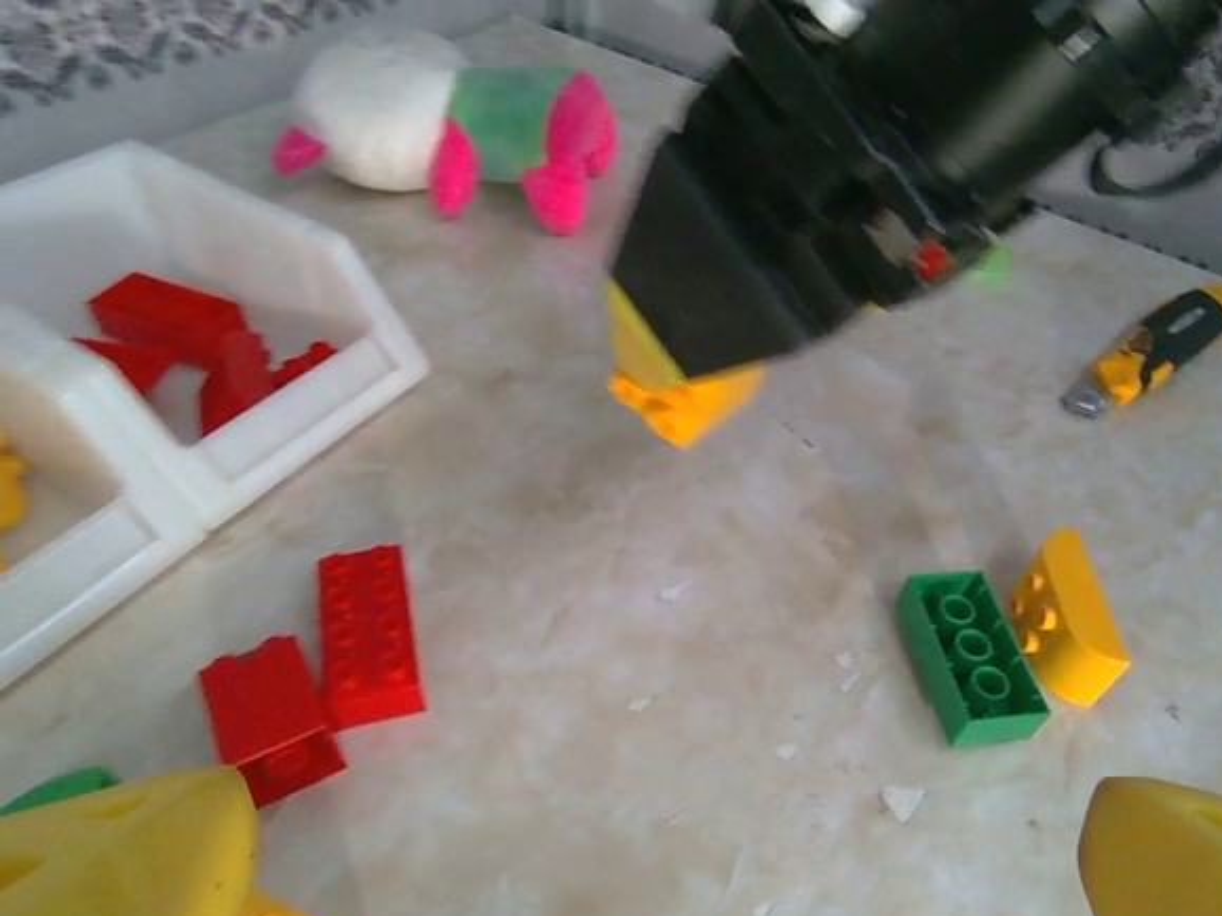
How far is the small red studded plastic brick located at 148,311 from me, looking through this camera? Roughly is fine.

About 393 mm.

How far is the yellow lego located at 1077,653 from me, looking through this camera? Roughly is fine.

About 300 mm.

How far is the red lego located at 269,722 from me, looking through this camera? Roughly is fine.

About 254 mm.

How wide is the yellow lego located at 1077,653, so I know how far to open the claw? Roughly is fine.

About 34 mm.

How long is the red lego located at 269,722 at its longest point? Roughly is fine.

About 48 mm.

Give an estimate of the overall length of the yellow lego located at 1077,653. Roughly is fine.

About 56 mm.

